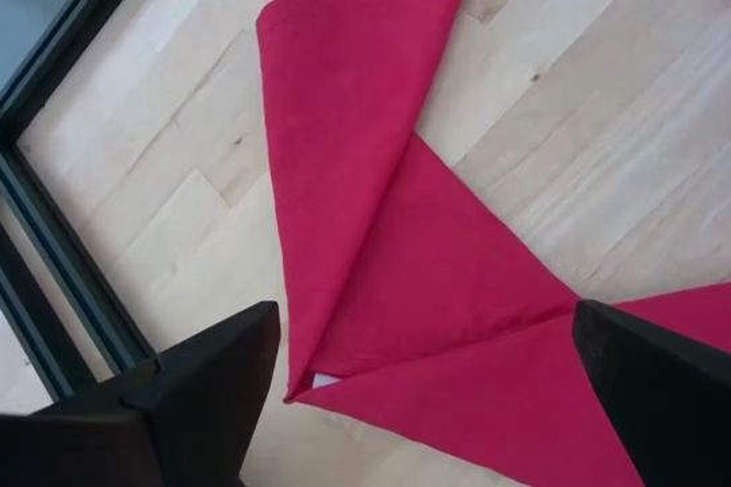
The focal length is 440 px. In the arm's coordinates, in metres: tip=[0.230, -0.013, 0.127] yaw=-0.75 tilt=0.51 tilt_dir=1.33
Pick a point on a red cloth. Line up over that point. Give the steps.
Red cloth: at (431, 306)
Where the gripper would land: (476, 305)
Error right in the image ≈ -0.026 m
Error up in the image ≈ -0.001 m
Image right, in the arm's axes = (cos(yaw), sin(yaw)) = (cos(-0.75), sin(-0.75)) = (0.732, -0.682)
Image up, in the arm's axes = (-sin(yaw), cos(yaw)) = (0.682, 0.732)
Move = error right × image right + error up × image up = -0.026 × (0.732, -0.682) + (-0.001) × (0.682, 0.732) = (-0.020, 0.017) m
New position = tip + move = (0.230, -0.013) + (-0.020, 0.017) = (0.210, 0.004) m
Length of the move = √((-0.020)² + 0.017²) = 0.026 m
Lined up already (within 0.02 m)? 0.026 ≥ 0.02, so no
